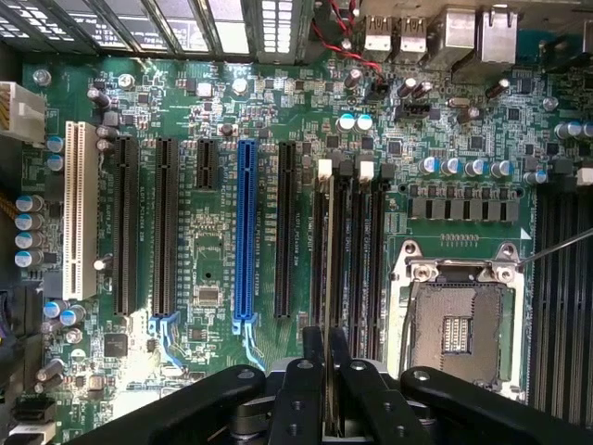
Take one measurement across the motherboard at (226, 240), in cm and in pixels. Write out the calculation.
Actual size: about 26.2 cm
Edge pixels: (42, 249), (535, 225)
Size in the image = sqrt((535 - 42)^2 + (249 - 225)^2) = 494 px
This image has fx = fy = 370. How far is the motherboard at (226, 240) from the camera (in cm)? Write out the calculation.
Distance from the camera = focal length * actual size / size in the image = 370 * 26.2 / 494 = 19.6 cm
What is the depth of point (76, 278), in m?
0.17
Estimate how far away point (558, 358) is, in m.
0.20
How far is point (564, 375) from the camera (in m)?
0.20
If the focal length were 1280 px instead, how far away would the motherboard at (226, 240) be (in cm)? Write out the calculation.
Distance from the camera = focal length * actual size / size in the image = 1280 * 26.2 / 494 = 67.9 cm
